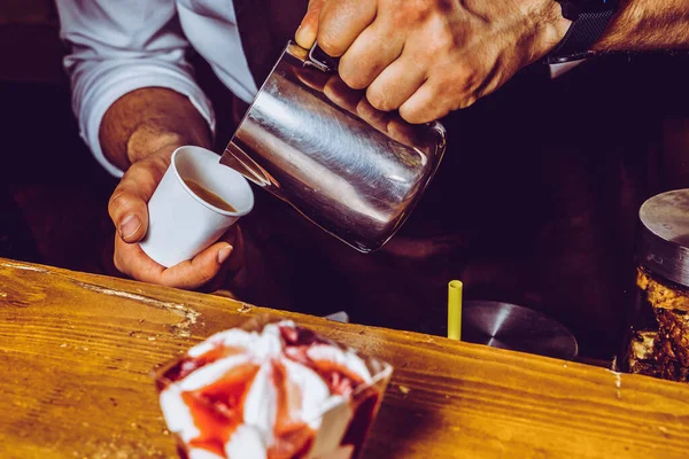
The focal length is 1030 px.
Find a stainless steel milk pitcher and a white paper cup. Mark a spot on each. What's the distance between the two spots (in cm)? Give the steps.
Stainless steel milk pitcher: at (333, 153), depth ≈ 60.7 cm
White paper cup: at (190, 210), depth ≈ 63.6 cm
Gap in the image plane ≈ 9.5 cm
Depth gap = 63.6 - 60.7 = 2.9 cm
Total distance = √(gap in the image plane² + depth gap²) = √(9.5² + 2.9²) = 9.9 cm
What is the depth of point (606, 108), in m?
1.003
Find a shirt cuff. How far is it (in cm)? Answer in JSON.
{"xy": [126, 86], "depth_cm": 90.8}
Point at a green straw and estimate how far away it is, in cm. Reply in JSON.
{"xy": [455, 310], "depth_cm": 65.4}
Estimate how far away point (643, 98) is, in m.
1.002
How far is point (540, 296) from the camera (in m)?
1.048
